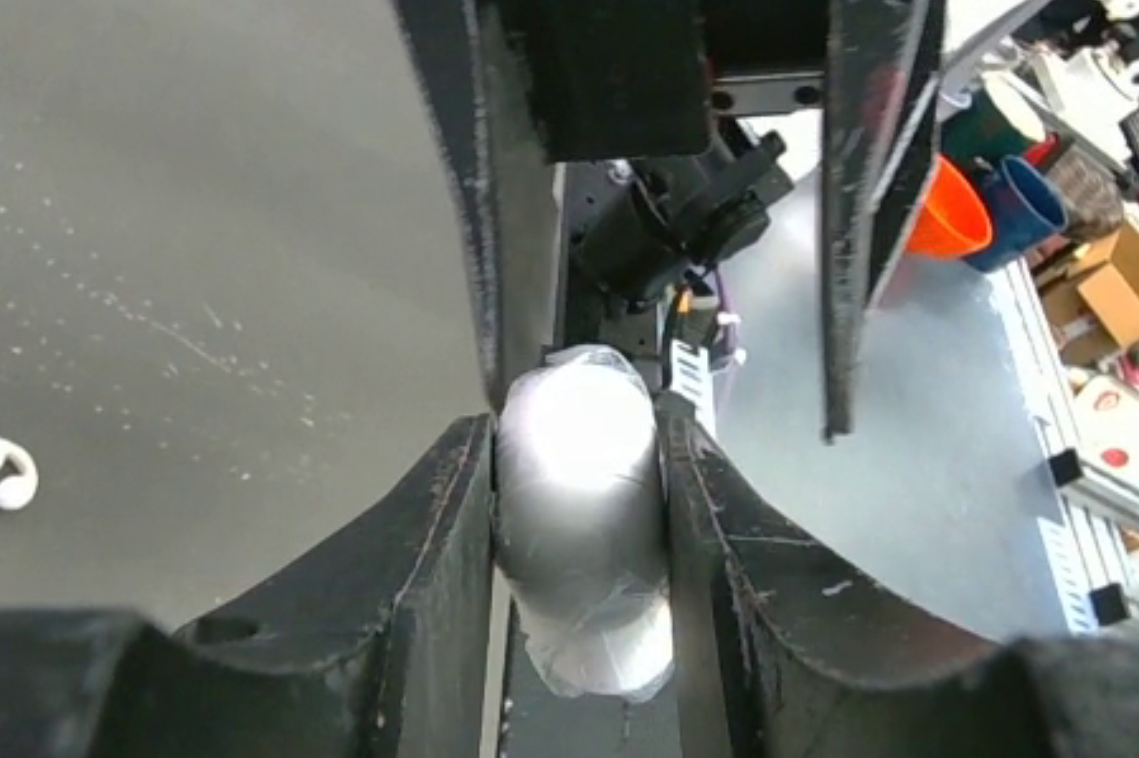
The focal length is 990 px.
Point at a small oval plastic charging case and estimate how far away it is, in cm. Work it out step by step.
Pixel: (589, 556)
Endpoints: (565, 349), (593, 693)
Apparent size = √((593 - 565)² + (693 - 349)²) = 345 px
Physical size ≈ 4.9 cm
Depth = focal length × physical size / apparent size = 990 × 4.9 / 345 = 14.1 cm
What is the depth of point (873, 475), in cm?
69.6
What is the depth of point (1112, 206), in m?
1.51
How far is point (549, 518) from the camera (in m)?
0.13
